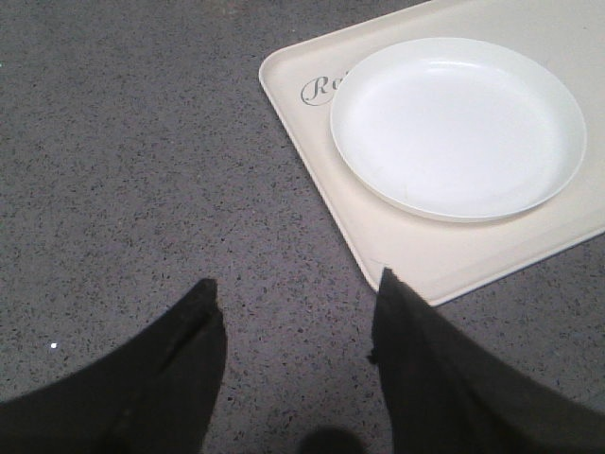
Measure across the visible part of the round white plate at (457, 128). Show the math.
True size ≈ 18.2 cm
Opposite edges: (332, 129), (585, 129)
Size in the image = 585 − 332 = 253 px
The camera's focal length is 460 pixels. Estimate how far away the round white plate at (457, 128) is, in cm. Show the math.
Distance from the camera = focal length × true size ÷ size in the image = 460 × 18.2 ÷ 253 = 33.1 cm
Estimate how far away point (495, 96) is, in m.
0.38
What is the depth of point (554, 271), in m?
0.29
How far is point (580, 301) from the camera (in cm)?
28.3
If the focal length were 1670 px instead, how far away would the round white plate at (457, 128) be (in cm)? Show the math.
Distance from the camera = focal length × true size ÷ size in the image = 1670 × 18.2 ÷ 253 = 120.1 cm
